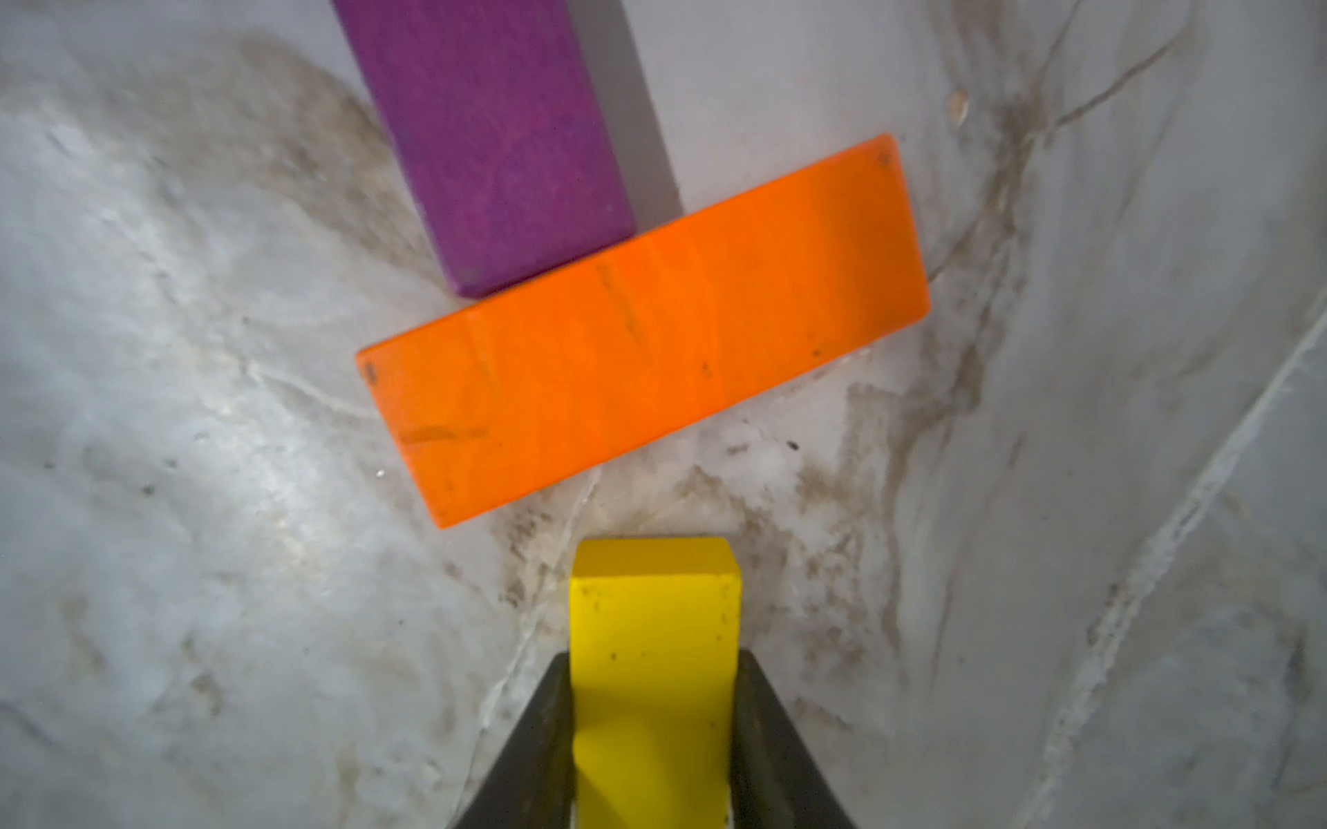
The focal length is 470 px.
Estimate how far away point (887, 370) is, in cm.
9.5
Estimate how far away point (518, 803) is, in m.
0.06
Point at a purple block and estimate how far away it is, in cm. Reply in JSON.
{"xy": [486, 144], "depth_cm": 6.4}
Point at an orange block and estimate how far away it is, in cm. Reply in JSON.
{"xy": [638, 331], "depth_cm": 7.2}
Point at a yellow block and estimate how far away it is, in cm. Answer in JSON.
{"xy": [655, 597], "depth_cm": 8.0}
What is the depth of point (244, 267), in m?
0.07
